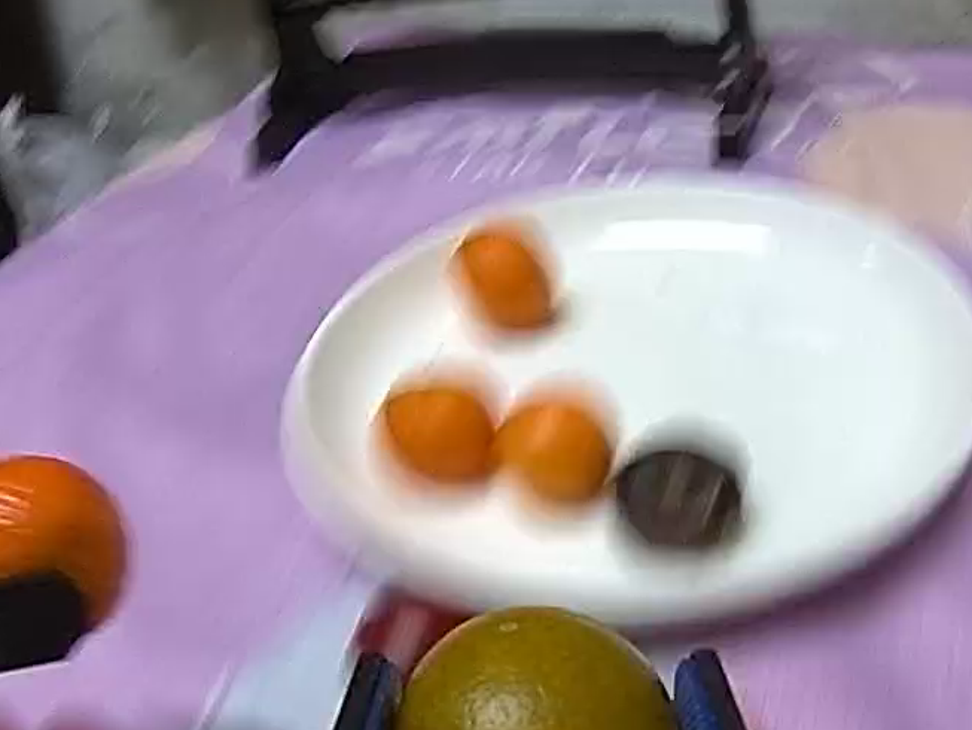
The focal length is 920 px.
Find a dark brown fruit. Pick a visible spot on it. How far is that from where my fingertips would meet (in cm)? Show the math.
Where the fingertips would meet: at (552, 698), depth ≈ 12.9 cm
Dark brown fruit: at (685, 498), depth ≈ 26.9 cm
Ahead = object depth - fingertip depth = 26.9 - 12.9 = 14.0 cm
Right of the fingertips ≈ 4.1 cm
Down from the fingertips ≈ -2.1 cm
Total distance = sqrt(ahead^2 + right^2 + down^2) = sqrt(14.0^2 + 4.1^2 + (-2.1)^2) = 14.7 cm
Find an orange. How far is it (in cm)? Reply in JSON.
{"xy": [32, 511], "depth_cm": 15.6}
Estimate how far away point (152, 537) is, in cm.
32.9
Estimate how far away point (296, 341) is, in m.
0.420
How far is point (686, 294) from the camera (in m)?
0.396
